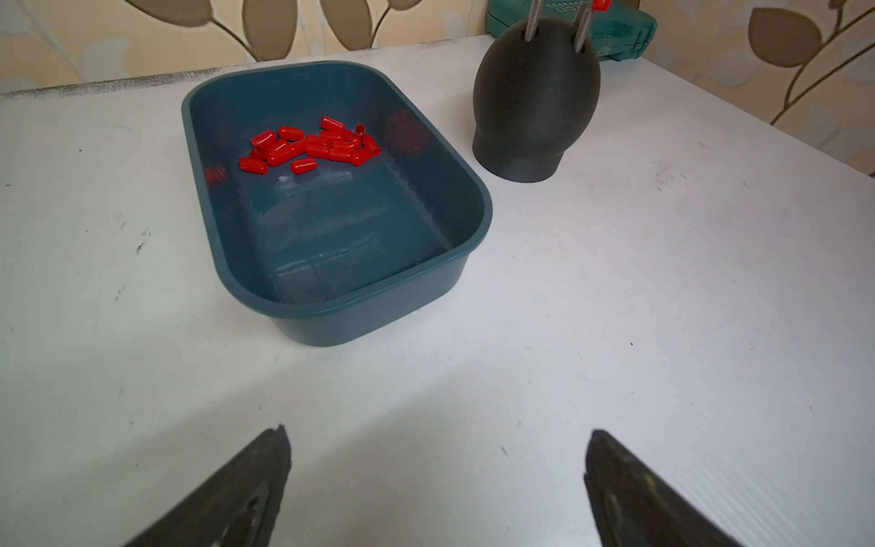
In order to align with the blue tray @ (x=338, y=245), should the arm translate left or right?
left
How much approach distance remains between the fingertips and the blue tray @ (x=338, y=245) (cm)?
16.9 centimetres
